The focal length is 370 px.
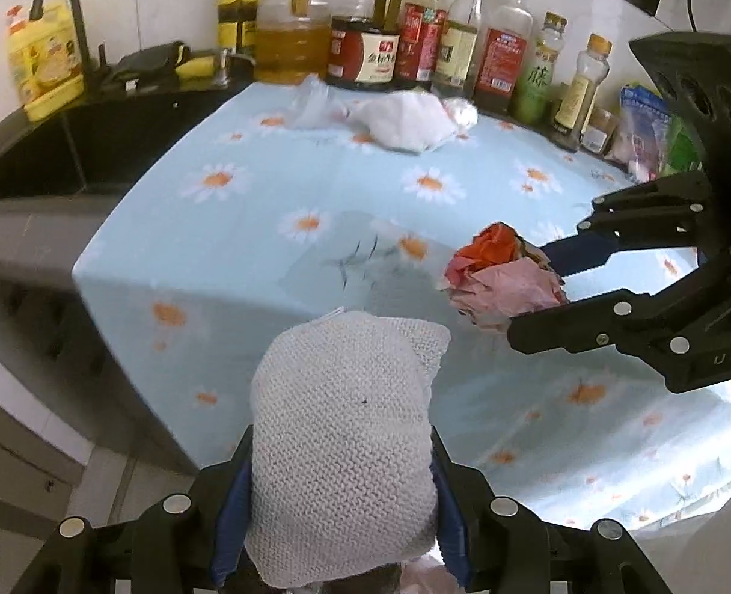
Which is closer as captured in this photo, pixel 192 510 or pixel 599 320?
pixel 192 510

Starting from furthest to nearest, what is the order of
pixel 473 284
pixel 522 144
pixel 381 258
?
1. pixel 522 144
2. pixel 381 258
3. pixel 473 284

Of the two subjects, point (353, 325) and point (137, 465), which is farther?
point (137, 465)

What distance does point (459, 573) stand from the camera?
0.206 feet

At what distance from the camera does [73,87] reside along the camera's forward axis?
45.9cm

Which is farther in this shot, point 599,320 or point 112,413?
point 112,413

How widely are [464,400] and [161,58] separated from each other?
2.295 ft

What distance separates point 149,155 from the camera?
21.28 inches

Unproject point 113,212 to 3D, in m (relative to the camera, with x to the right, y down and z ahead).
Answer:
(-0.201, -0.075, 0.246)

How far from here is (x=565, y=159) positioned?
0.45 m

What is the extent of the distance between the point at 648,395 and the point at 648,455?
0.17 m

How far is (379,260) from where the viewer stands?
0.24 m

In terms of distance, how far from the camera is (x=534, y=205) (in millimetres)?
330

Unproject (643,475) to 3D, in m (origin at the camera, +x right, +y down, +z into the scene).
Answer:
(0.387, 0.225, 0.357)

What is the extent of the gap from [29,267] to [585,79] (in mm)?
675

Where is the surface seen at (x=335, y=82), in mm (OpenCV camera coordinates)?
(-39, -320, 485)

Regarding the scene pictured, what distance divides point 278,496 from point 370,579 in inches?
17.46

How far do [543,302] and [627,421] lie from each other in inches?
8.90

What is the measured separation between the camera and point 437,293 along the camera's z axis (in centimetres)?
22.9

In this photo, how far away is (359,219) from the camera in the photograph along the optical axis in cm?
26.8

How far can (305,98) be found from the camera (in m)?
0.34

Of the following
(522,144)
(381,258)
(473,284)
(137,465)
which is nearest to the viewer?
(473,284)

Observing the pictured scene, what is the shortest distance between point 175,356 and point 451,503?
0.847ft
